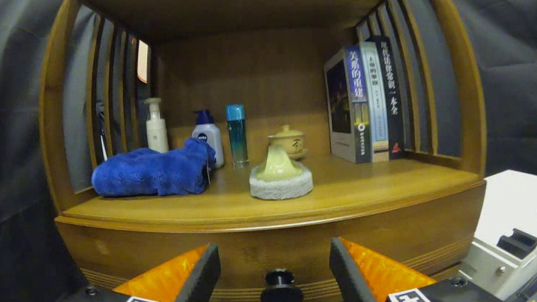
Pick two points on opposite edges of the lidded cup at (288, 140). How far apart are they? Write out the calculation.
Real size ≈ 7.8 cm
Edge pixels: (276, 132), (306, 151)
Size in the image = √((306 - 276)² + (151 - 132)²) = 36 px
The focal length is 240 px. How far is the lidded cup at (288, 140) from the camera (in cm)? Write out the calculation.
Depth = focal length · real size / size in the image = 240 · 7.8 / 36 = 52.0 cm
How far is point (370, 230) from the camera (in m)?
0.212
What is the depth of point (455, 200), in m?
0.216
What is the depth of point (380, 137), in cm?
40.1
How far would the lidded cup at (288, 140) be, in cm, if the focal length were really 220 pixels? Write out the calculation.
Depth = focal length · real size / size in the image = 220 · 7.8 / 36 = 47.7 cm
